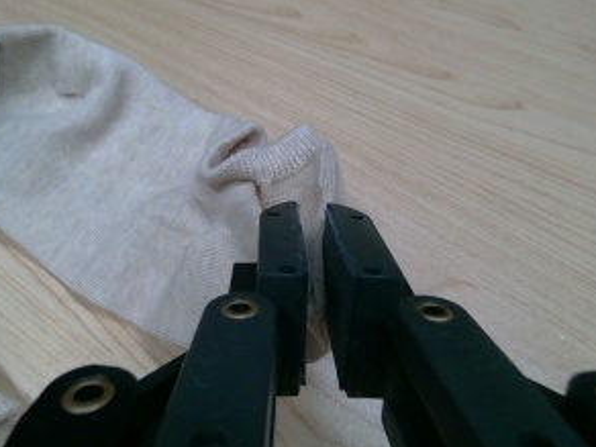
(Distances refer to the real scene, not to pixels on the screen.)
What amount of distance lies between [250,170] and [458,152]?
0.320 ft

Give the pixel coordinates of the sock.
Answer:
(96, 194)

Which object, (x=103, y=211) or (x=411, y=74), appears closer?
(x=103, y=211)

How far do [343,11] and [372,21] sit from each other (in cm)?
1.7

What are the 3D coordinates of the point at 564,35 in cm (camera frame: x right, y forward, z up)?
(13.2, 22.8, 9.4)

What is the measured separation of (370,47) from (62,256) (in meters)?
0.167

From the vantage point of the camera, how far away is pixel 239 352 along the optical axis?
0.060 m

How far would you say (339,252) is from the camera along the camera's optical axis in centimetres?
8.6

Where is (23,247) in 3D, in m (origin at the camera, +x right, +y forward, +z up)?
(-0.091, 0.141, -0.008)

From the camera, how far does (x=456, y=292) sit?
0.142m

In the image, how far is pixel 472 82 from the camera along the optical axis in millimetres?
204

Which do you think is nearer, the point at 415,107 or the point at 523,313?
the point at 523,313

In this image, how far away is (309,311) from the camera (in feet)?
0.309

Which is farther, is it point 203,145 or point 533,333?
point 203,145

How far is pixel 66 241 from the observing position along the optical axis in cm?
13.8

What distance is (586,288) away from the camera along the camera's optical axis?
5.71 inches

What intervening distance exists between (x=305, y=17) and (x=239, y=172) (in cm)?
14.7

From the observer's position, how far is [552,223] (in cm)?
16.0
